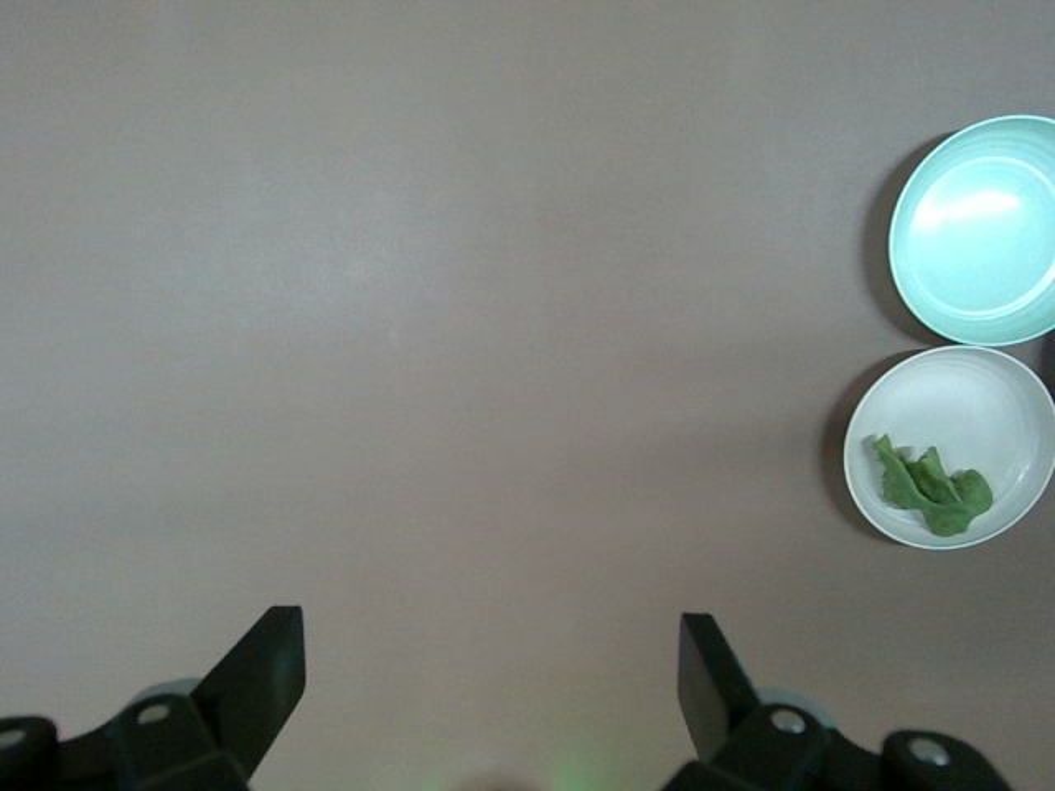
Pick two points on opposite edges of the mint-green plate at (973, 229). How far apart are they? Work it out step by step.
Physical span ≈ 18.9 cm
Edges: (971, 126), (971, 343)
Span in pixels = 343 - 126 = 217 px
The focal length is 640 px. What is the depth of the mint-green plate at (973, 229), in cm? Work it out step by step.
Depth = focal length · physical span / span in pixels = 640 · 18.9 / 217 = 55.7 cm
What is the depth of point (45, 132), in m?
0.588
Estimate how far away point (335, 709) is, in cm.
68.8
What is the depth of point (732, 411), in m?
0.619
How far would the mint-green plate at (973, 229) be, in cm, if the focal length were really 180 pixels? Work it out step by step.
Depth = focal length · physical span / span in pixels = 180 · 18.9 / 217 = 15.7 cm
